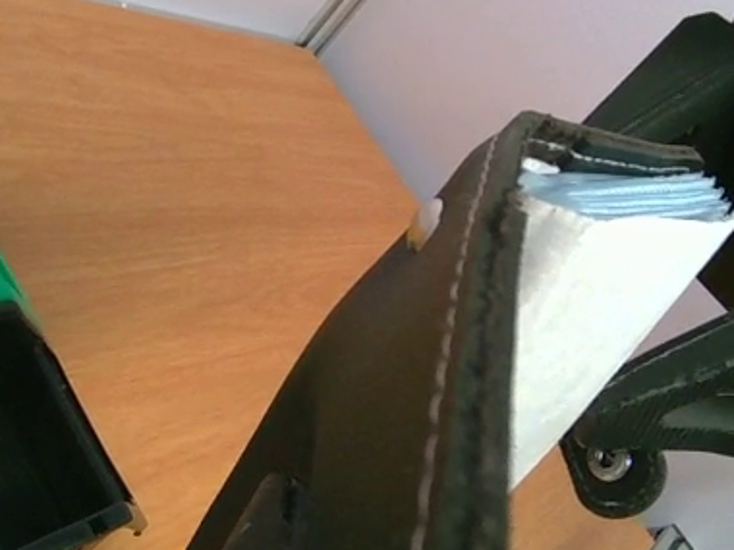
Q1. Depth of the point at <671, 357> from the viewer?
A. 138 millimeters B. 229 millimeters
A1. A

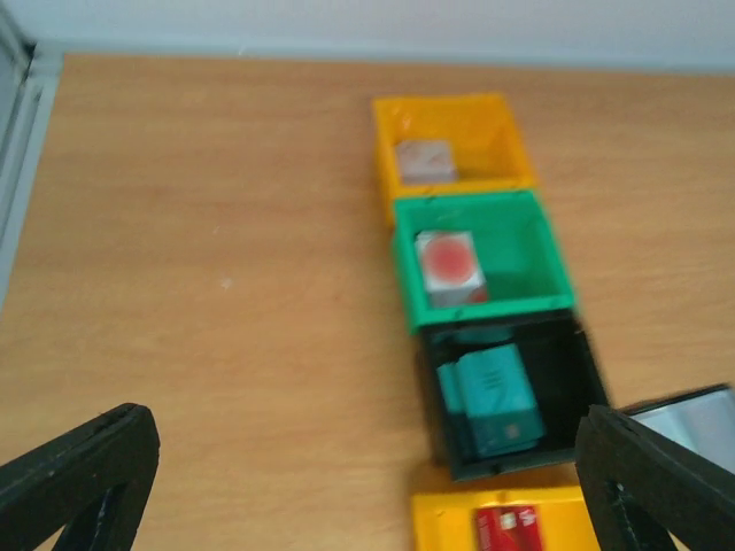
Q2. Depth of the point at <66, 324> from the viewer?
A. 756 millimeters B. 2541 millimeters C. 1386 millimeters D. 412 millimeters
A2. D

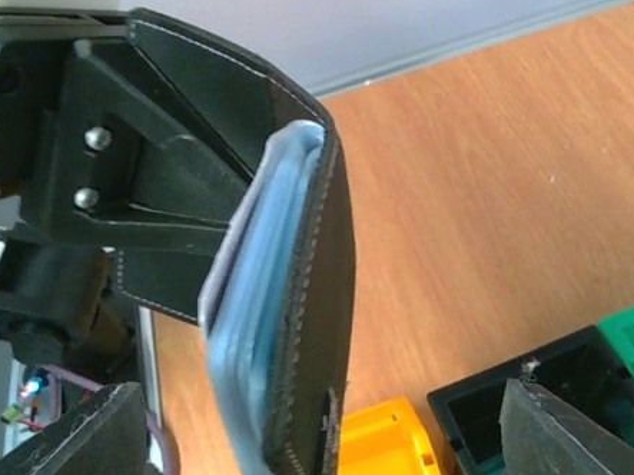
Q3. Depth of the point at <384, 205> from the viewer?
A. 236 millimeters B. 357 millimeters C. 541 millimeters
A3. C

